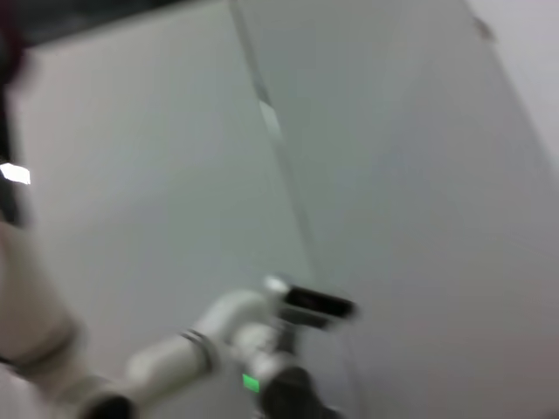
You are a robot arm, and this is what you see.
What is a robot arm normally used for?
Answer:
It is used to move, pick up and handle objects automatically.
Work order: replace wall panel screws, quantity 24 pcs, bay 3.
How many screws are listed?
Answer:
24 pcs
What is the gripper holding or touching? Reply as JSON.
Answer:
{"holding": null, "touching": null, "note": "no held object can be seen"}
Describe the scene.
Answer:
A blurry, tilted view shows a white jointed robot arm with dark parts at its end and a small green light. Behind it are large, plain pale grey panels with a seam running between them. Part of something pale and a small bright patch are visible at the left edge.
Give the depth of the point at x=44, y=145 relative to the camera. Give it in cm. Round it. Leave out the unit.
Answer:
73
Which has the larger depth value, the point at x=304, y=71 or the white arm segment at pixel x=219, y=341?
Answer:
point at x=304, y=71
